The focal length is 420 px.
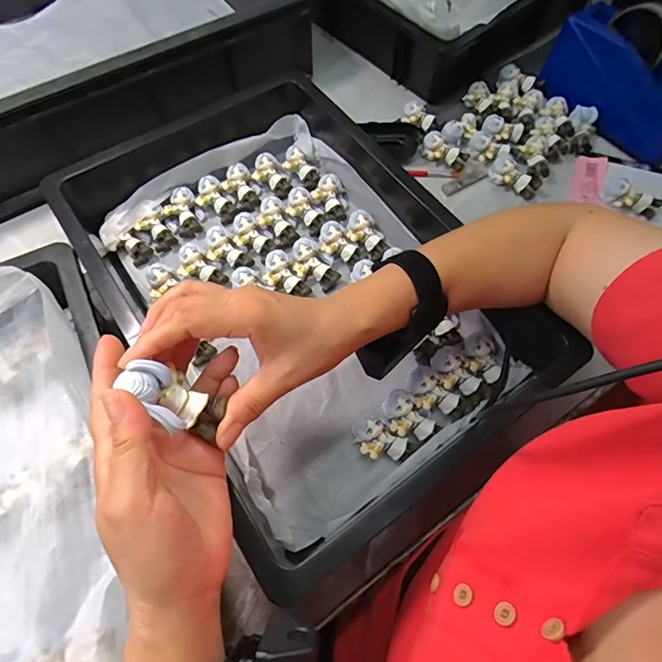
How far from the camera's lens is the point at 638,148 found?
19.68 inches

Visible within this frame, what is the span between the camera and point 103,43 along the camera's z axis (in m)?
0.620

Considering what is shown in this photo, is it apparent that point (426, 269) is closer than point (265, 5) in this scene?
Yes

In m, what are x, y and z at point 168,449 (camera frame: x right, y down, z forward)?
(-0.093, 0.068, 0.244)

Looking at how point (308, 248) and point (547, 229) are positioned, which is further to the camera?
point (308, 248)

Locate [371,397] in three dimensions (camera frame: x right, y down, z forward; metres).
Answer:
(0.039, 0.065, 0.416)

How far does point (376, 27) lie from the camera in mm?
545

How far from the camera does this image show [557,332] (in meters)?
0.349

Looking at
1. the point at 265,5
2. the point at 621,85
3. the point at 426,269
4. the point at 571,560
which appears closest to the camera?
the point at 571,560

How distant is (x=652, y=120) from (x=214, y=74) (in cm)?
50.5

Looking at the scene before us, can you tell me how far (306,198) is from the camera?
495 mm

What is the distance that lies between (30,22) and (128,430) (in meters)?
0.734

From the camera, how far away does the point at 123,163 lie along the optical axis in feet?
1.655

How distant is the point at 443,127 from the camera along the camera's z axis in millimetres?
531

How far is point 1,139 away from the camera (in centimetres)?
46.1

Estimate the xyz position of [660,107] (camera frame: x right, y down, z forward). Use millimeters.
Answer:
(344, -233, 443)

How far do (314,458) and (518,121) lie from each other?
46.6 centimetres

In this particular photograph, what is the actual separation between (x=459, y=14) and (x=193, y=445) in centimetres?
63.6

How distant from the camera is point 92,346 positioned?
0.343m

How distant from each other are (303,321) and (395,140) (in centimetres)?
37.5

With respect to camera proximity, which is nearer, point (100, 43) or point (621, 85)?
point (621, 85)

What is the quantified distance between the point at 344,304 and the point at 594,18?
42.6 cm

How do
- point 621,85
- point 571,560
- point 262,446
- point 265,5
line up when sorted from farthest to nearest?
point 265,5 > point 621,85 > point 262,446 > point 571,560
